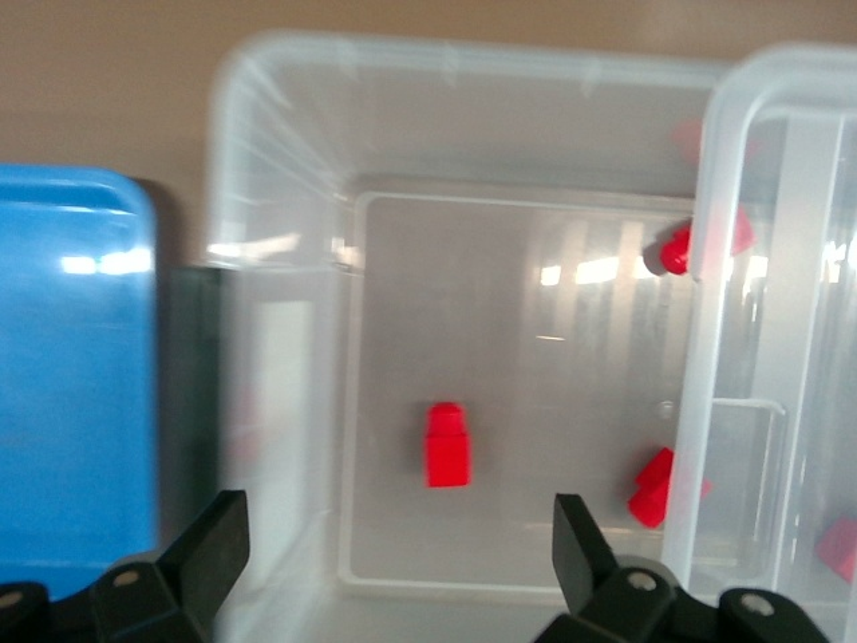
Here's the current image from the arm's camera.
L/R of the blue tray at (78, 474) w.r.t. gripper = left
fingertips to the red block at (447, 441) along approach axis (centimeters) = 20.2
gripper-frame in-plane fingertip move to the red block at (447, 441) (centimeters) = 2.1 right, 3.7 down
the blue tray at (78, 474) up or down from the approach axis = down
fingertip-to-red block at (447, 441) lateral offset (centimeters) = 2.1 right
